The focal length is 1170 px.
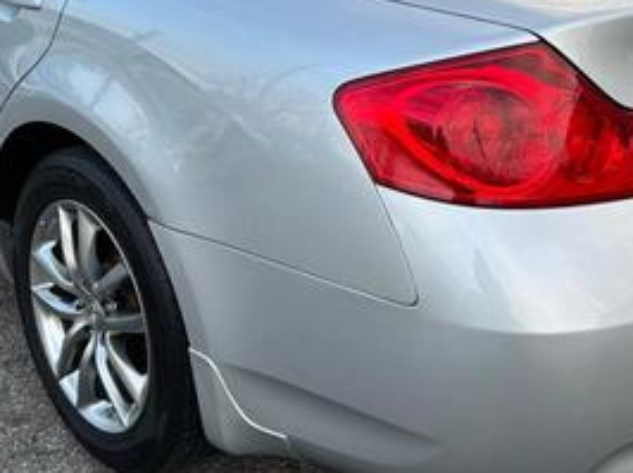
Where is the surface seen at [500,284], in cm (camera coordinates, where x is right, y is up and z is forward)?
(27, -7, 175)

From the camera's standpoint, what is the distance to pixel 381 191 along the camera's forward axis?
180 cm

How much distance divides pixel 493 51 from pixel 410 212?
0.28 meters

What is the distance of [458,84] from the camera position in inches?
70.5

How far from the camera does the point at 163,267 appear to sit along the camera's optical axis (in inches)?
86.7

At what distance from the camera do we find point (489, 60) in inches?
70.3

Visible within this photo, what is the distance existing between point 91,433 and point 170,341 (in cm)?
48

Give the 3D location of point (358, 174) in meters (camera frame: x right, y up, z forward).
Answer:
(0.06, 0.10, 1.82)

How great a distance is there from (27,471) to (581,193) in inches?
57.5

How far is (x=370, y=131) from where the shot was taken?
1813 millimetres

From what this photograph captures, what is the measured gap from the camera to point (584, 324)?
1754 mm

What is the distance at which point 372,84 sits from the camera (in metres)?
1.83

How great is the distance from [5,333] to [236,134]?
1.49 m

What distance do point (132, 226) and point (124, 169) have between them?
0.38 feet

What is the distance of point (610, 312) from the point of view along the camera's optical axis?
177 centimetres

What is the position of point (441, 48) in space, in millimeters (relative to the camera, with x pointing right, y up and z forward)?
(195, 293, 1803)

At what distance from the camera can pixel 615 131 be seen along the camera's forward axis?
1809 millimetres
